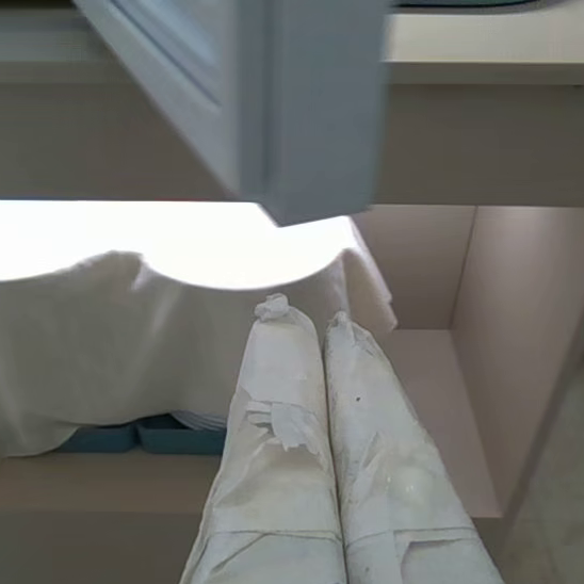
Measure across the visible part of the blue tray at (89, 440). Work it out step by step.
True size ≈ 9.2 cm
Edges: (63, 443), (137, 436)
Size in the image = √((137 - 63)² + (443 - 436)²) = 74 px
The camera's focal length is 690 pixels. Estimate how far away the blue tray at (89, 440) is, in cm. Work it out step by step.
Depth = focal length · true size / size in the image = 690 · 9.2 / 74 = 85.8 cm
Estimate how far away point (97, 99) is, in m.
0.486
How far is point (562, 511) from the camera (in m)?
1.294
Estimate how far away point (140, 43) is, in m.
0.332
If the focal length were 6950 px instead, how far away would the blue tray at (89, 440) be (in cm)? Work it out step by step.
Depth = focal length · true size / size in the image = 6950 · 9.2 / 74 = 864.1 cm
